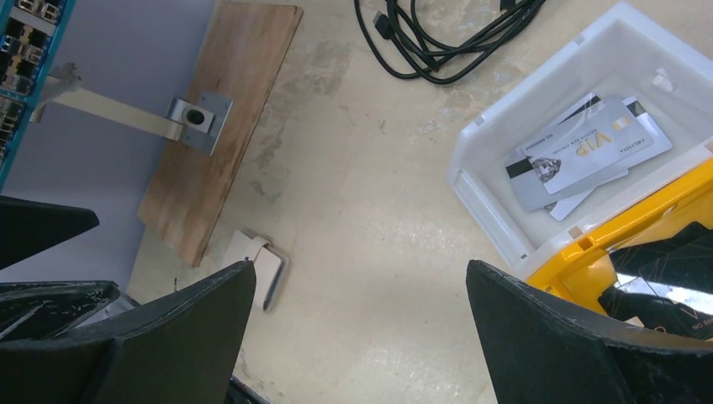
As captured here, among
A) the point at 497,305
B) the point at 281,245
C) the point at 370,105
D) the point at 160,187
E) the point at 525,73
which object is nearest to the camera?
the point at 497,305

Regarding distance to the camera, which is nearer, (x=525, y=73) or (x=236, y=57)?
(x=525, y=73)

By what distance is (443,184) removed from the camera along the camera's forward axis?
383 millimetres

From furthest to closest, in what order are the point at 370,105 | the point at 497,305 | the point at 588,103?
1. the point at 370,105
2. the point at 588,103
3. the point at 497,305

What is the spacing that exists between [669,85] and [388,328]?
31.6 cm

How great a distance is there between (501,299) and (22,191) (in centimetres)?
73.7

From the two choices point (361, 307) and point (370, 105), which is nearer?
point (361, 307)

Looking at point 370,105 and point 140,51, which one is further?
point 140,51

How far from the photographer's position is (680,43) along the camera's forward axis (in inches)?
9.11

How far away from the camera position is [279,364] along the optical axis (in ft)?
1.502

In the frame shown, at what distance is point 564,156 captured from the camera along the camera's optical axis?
31.8cm

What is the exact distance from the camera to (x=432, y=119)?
15.96 inches

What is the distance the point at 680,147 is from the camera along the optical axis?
0.905 feet

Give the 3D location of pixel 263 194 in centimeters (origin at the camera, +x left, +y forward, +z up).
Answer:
(14.5, 53.2, 1.8)

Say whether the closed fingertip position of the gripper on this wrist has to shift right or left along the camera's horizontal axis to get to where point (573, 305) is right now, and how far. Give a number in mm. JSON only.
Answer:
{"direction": "right", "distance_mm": 58}

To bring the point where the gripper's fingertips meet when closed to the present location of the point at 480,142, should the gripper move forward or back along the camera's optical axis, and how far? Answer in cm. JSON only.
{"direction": "forward", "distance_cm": 15.9}

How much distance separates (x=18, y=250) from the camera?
0.261 metres

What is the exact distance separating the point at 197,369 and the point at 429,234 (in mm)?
307

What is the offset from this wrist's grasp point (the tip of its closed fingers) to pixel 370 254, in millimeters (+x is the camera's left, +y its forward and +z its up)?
(-10, 267, -28)

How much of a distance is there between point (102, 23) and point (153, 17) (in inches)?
3.30

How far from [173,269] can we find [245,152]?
24.2cm

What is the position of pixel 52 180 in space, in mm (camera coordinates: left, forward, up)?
(510, 592, 44)

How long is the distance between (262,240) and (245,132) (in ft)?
0.589

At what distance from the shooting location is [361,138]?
454mm

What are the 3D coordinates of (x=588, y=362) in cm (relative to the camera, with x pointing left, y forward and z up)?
(-4.2, 6.7, -2.9)

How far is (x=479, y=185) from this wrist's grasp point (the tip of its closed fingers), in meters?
0.207

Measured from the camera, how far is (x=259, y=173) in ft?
1.790
